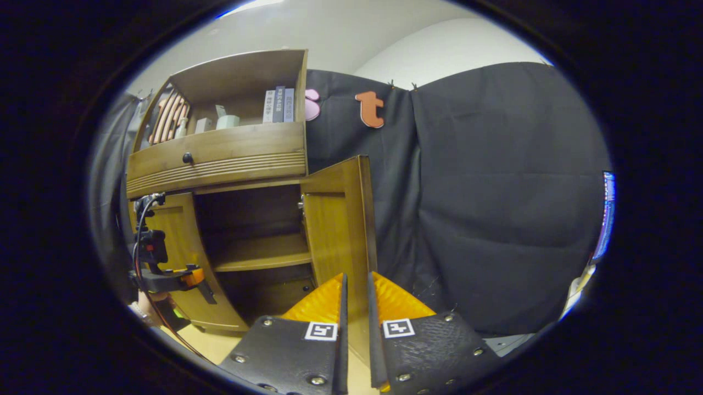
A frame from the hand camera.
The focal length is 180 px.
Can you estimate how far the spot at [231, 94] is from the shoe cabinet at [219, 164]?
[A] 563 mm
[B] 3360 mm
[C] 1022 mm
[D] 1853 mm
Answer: [A] 563 mm
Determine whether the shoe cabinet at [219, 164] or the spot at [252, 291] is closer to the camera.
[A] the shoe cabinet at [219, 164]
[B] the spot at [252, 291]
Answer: [A] the shoe cabinet at [219, 164]
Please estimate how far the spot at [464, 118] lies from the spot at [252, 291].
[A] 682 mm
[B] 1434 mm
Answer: [B] 1434 mm
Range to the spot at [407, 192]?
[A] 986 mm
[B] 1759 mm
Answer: [A] 986 mm
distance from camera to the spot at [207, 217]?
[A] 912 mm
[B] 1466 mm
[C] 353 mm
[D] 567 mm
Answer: [D] 567 mm
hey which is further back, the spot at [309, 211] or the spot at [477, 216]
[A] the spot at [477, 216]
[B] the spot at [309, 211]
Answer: [A] the spot at [477, 216]
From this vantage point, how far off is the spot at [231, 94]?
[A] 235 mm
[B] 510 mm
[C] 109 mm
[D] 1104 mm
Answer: [B] 510 mm
